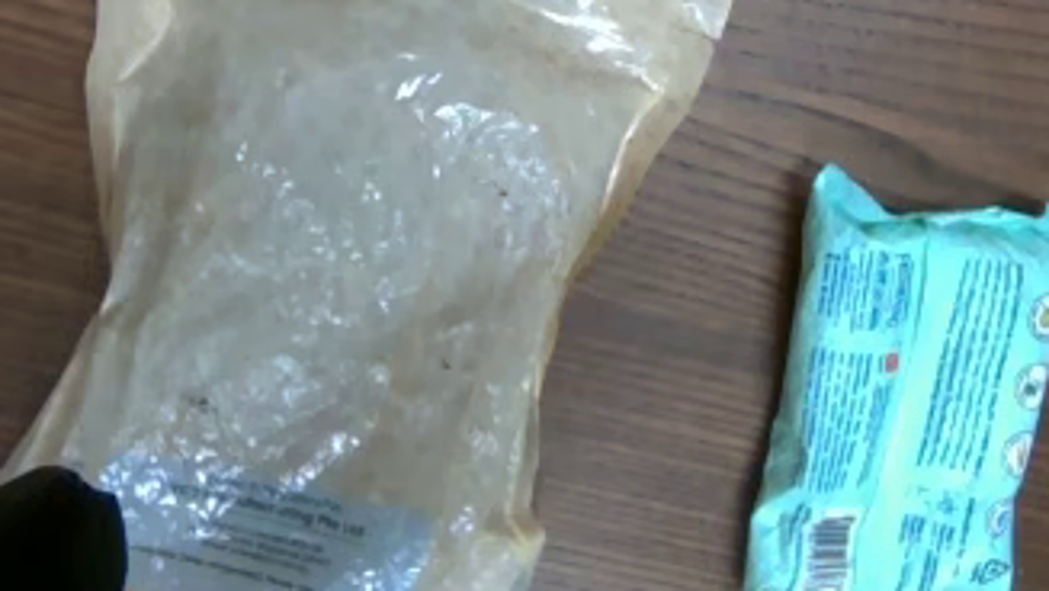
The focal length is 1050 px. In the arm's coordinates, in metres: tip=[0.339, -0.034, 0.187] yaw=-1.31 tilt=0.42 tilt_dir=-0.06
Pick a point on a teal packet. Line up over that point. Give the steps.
Teal packet: pixel (935, 287)
Spot straight below the gripper: (500, 264)
Gap right in the image ≈ 0.114 m
Gap up in the image ≈ -0.008 m
Image right, in the arm's axes = (cos(yaw), sin(yaw)) = (cos(-1.31), sin(-1.31)) = (0.258, -0.966)
Image up, in the arm's axes = (-sin(yaw), cos(yaw)) = (0.966, 0.258)
Move = gap right × image right + gap up × image up = 0.114 × (0.258, -0.966) + (-0.008) × (0.966, 0.258) = (0.022, -0.112) m
New position = tip + move = (0.339, -0.034) + (0.022, -0.112) = (0.361, -0.146) m
Length of the move = √(0.022² + (-0.112)²) = 0.114 m
Lined up before moving (within 0.02 m)? 0.114 ≥ 0.02, so no
